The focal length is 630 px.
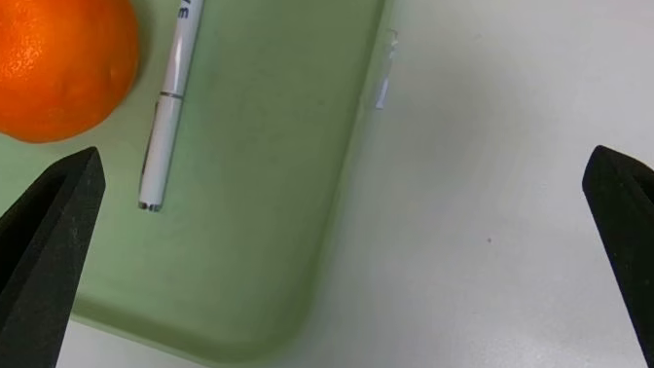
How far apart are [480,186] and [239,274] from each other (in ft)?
0.325

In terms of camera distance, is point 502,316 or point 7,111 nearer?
point 7,111

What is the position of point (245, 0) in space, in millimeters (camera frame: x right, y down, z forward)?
(-33, -74, 253)

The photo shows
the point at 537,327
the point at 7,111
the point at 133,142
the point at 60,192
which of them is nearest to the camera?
the point at 60,192

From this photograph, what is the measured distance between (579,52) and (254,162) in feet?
0.418

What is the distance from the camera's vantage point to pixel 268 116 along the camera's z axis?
0.250 m

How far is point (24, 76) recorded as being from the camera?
19.6cm

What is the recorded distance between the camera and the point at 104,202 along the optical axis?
26.1 cm

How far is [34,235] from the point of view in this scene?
0.301 feet

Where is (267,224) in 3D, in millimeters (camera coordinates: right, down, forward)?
(-24, 16, 250)

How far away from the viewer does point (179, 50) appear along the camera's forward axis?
0.248m

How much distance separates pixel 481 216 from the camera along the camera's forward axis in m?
0.239

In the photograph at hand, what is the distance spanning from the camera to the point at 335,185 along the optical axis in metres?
0.246

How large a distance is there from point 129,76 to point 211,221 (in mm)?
65

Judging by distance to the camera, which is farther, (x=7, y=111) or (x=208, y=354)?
(x=208, y=354)

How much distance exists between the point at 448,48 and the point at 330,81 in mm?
46

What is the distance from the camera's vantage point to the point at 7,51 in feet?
0.629

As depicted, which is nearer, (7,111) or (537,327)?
(7,111)

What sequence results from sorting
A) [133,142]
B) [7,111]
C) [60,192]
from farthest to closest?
1. [133,142]
2. [7,111]
3. [60,192]

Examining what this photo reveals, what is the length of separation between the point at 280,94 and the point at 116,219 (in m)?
0.087

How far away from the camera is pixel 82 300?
0.261 metres

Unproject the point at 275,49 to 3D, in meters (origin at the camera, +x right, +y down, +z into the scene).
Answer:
(-0.021, -0.053, 0.251)

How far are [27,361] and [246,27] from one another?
19.1cm
